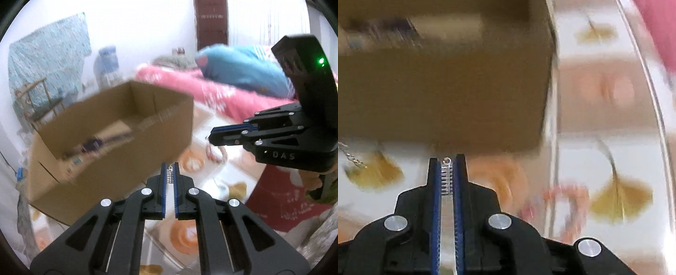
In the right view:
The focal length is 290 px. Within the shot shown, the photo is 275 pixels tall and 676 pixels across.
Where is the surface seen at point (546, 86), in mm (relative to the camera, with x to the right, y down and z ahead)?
(26, -32, 187)

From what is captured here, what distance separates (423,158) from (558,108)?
0.437 feet

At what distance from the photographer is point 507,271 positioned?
0.233 ft

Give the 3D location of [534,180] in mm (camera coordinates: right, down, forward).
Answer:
(23, 35, 235)

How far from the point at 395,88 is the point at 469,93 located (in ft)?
0.172

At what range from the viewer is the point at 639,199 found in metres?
0.211

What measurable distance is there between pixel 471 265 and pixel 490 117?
0.495 feet

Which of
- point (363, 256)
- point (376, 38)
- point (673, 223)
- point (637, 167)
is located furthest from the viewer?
point (376, 38)

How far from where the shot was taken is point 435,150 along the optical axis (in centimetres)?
25.1

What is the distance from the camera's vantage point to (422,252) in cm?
7.3

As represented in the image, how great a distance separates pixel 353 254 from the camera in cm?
6.3

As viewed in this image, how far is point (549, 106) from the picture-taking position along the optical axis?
28.2 centimetres

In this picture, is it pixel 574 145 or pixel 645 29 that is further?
pixel 645 29

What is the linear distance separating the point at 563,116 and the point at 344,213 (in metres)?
0.211

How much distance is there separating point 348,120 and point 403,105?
62 mm

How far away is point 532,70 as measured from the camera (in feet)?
0.576

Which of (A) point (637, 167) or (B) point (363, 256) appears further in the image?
(A) point (637, 167)

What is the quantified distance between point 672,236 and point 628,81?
160 mm

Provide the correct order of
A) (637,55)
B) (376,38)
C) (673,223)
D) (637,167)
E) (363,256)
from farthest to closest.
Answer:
(376,38) → (637,55) → (637,167) → (673,223) → (363,256)

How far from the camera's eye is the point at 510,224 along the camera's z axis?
0.271 feet

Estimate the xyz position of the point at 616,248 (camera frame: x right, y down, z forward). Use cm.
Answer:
(8.2, 8.1, 19.3)

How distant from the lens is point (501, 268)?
71 mm
